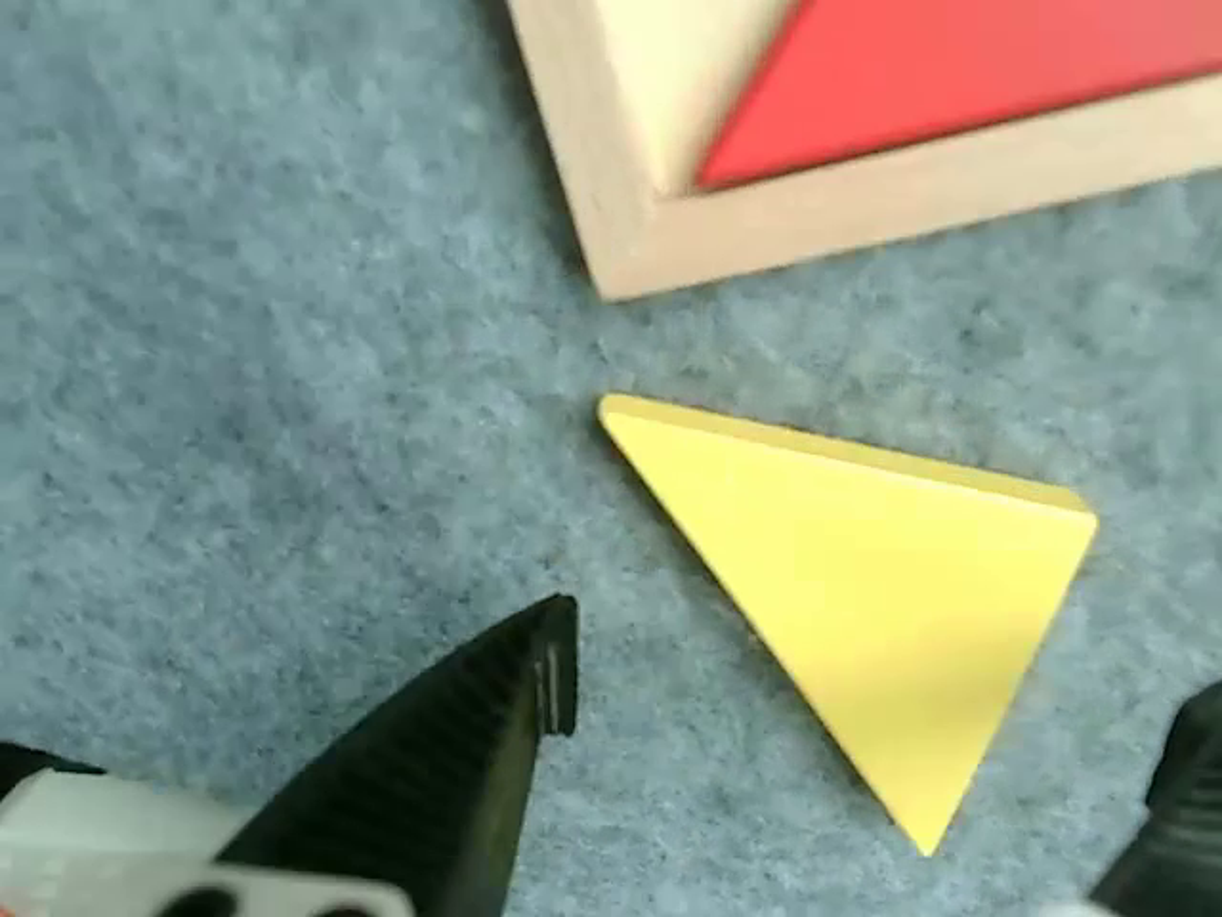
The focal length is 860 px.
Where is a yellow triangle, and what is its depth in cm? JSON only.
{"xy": [902, 581], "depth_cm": 11.9}
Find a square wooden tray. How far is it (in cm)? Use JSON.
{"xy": [638, 81], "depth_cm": 10.0}
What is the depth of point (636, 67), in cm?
10.0
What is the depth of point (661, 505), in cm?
12.7
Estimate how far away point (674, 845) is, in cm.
16.0
